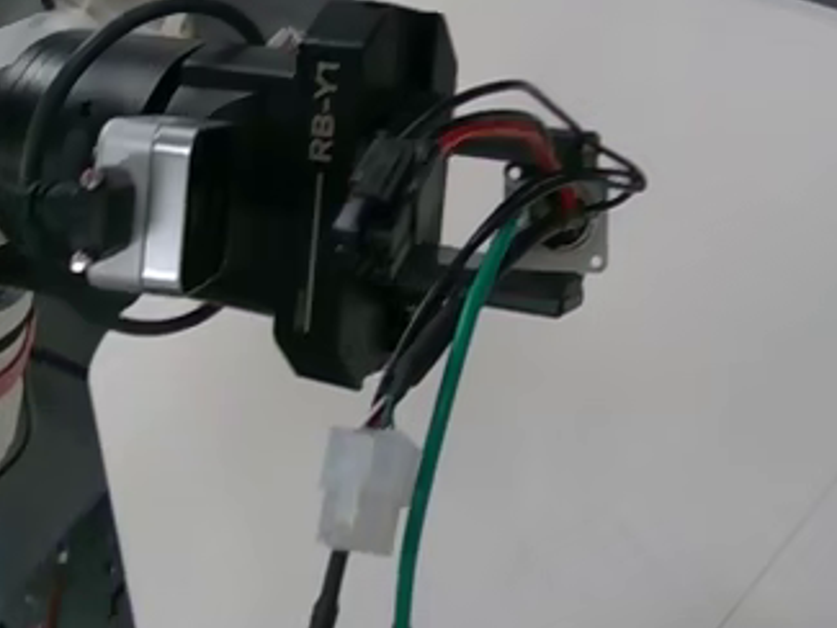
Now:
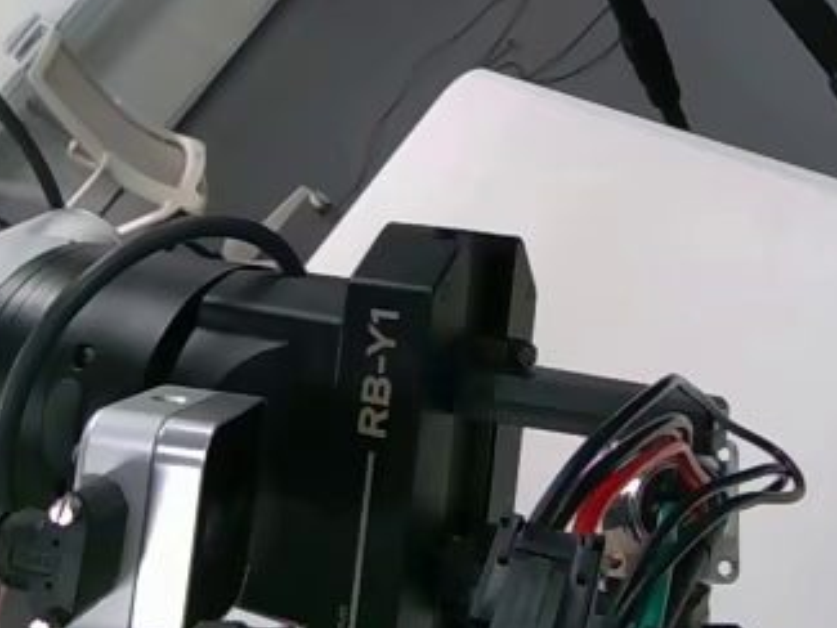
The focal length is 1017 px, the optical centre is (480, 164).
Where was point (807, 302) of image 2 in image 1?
[733, 99]
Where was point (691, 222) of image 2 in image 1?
[637, 33]
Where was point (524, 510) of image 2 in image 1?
hidden
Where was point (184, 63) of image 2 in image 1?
out of view
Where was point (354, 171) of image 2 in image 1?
hidden
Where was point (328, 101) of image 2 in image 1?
out of view
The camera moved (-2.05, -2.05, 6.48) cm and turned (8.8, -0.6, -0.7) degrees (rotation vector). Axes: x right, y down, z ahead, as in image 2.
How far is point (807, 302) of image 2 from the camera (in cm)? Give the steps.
In image 1: (733, 99)
Lens distortion: small
Corrected for the turn = (733, 99) rotated by (-8.8, 0.6, 0.7) degrees = (745, 259)
Shift in x = 745 - 807 = -62 px
Pixels from centre = 745 - 480 = 265 px
Depth = (focal length * move right - pixels from centre * move ahead) / shift = (1017 * (-2.05) - 265 * 6.48) / (-62) = (-2084.85 - 1717.2) / (-62) = -3802.05 / (-62) = 61.3 cm
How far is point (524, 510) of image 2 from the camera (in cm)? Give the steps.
In image 1: hidden, so can't triangulate
Depth ~ 67.5 cm
